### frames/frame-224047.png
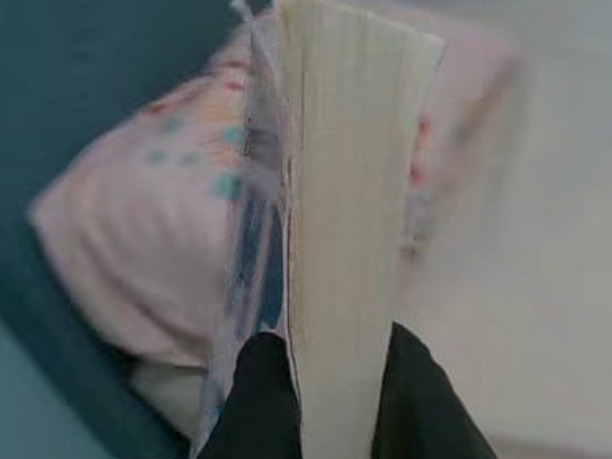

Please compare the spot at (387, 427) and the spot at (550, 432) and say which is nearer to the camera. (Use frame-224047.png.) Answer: spot at (387, 427)
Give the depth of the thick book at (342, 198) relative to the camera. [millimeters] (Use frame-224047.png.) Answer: 82
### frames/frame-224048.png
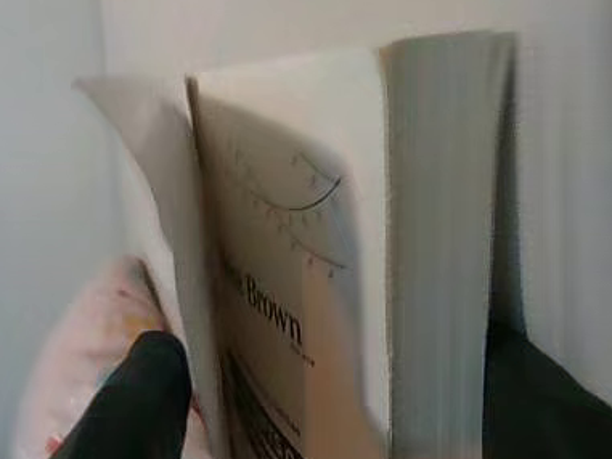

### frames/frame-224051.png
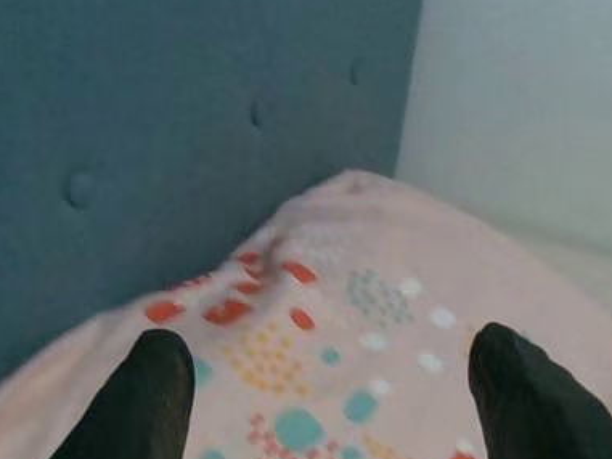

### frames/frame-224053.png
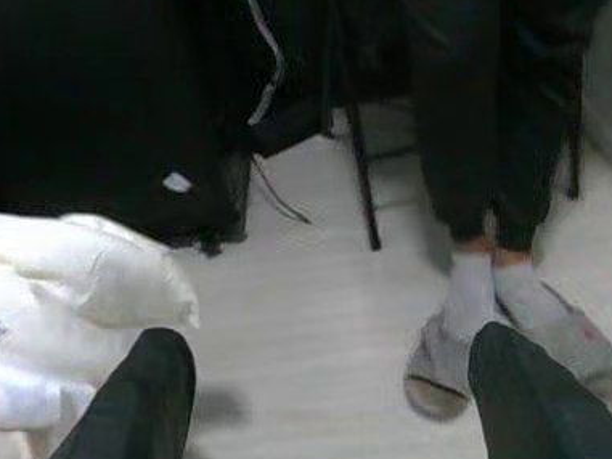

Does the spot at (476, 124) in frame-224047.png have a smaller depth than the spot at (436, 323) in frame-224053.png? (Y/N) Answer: Y
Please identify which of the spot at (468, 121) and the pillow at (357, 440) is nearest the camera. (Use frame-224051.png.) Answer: pillow at (357, 440)
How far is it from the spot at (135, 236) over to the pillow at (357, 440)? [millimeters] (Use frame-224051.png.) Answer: 200
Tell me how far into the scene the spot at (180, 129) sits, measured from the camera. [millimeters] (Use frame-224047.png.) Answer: 692
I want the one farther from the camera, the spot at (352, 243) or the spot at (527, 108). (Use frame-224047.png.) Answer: spot at (527, 108)
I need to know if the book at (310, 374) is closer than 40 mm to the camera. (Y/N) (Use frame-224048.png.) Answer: N
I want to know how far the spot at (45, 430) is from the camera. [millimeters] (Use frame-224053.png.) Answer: 578
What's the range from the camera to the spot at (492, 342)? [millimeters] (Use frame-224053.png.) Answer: 95
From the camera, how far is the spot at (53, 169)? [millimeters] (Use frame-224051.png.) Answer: 364
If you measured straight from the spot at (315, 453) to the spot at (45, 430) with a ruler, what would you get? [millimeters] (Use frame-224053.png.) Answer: 473
